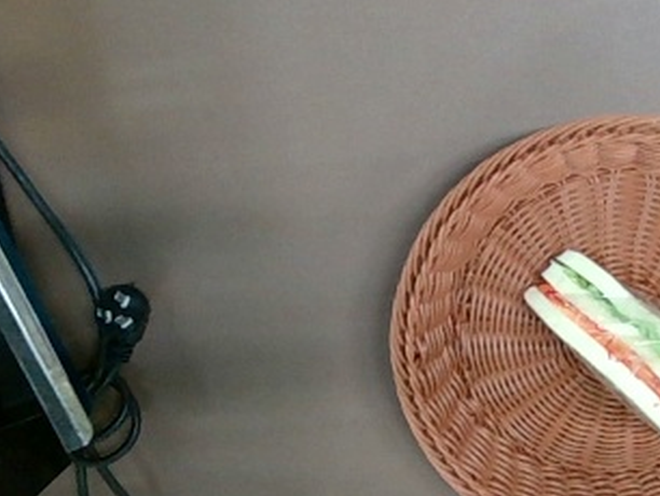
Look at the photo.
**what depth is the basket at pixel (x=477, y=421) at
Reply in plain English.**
Its depth is about 577 mm.

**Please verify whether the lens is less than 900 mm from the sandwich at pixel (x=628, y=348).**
Yes.

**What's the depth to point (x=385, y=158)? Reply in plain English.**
Roughly 568 mm from the viewpoint.

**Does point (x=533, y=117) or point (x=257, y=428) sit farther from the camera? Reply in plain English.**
Point (x=257, y=428), by depth.

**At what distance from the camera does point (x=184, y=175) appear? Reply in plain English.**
600 mm, roughly.

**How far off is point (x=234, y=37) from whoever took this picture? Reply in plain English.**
I'd estimate 571 mm.

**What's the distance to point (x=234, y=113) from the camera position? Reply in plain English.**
Estimated at 583 mm.

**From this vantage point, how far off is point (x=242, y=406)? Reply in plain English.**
It's about 633 mm away.

